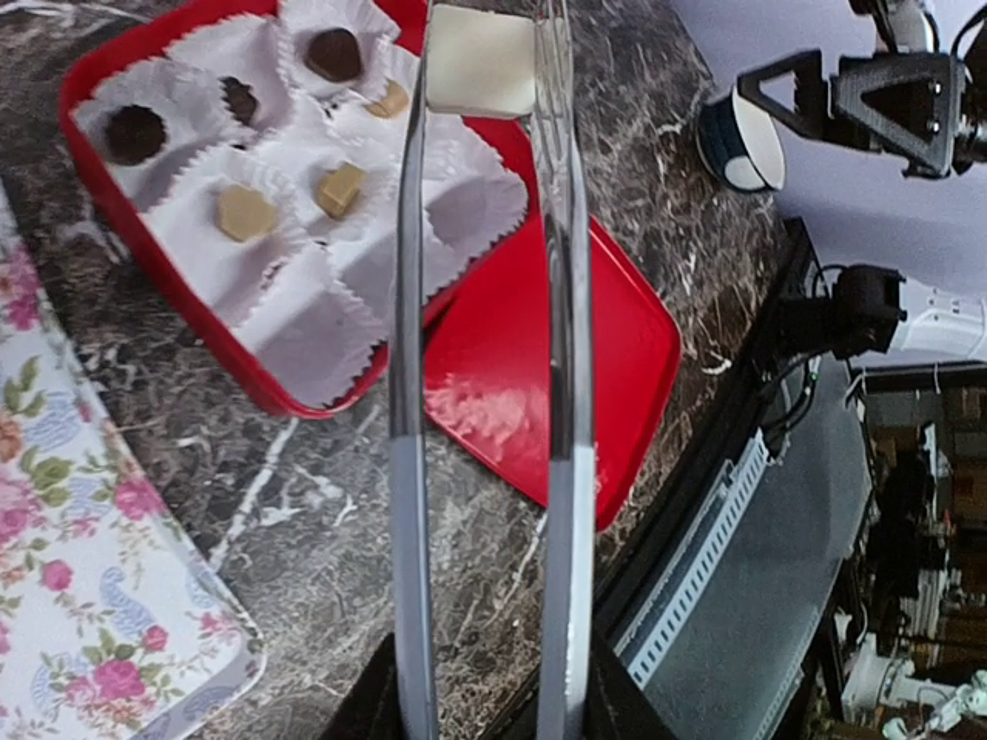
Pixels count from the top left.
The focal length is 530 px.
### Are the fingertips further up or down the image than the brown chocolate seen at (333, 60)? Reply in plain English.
The fingertips are further down in the image.

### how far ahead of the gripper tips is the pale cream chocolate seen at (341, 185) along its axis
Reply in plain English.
I'd say 20 centimeters.

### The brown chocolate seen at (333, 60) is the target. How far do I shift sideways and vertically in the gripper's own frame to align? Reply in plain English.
In the gripper's own frame, pointing the fingers straight at the brown chocolate seen at (333, 60) calls for a shift of 8 centimeters to the left and 14 centimeters up.

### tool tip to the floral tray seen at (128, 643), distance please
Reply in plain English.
20 centimeters in a straight line.

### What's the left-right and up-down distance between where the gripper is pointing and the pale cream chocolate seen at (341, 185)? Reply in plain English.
The offset is 7 centimeters to the left and 7 centimeters up.

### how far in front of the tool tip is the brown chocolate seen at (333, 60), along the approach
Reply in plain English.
That'd be 23 centimeters.

